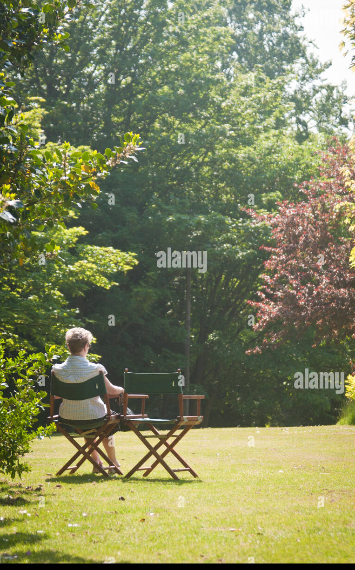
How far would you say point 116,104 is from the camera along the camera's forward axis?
27.3 m

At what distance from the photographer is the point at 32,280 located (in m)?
17.1

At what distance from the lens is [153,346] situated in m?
26.6

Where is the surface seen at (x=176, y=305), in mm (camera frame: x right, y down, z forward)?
(-60, 869, 28146)

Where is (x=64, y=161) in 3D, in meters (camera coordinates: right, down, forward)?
(-0.97, -1.06, 5.56)

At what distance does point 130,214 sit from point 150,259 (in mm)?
1988

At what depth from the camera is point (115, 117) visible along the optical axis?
28.0 m

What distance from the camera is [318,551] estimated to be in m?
4.08

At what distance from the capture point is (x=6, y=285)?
55.3 ft

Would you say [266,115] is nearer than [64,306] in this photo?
No

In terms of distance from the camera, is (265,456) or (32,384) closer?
(32,384)

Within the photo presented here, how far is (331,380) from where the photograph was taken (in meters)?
24.8

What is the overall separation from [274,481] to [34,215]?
3.79 m

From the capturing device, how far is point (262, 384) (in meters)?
28.4

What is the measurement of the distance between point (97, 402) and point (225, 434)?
24.4 ft

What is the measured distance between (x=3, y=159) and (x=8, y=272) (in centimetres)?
1184

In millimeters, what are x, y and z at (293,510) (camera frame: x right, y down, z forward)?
(963, 1869, 5370)

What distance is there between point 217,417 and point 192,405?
19.8 feet

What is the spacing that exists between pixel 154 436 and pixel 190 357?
19578 mm

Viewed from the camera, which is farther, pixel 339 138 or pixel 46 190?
pixel 339 138

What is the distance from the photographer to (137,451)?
1008 cm

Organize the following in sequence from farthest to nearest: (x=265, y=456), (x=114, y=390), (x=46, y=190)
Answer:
1. (x=265, y=456)
2. (x=114, y=390)
3. (x=46, y=190)
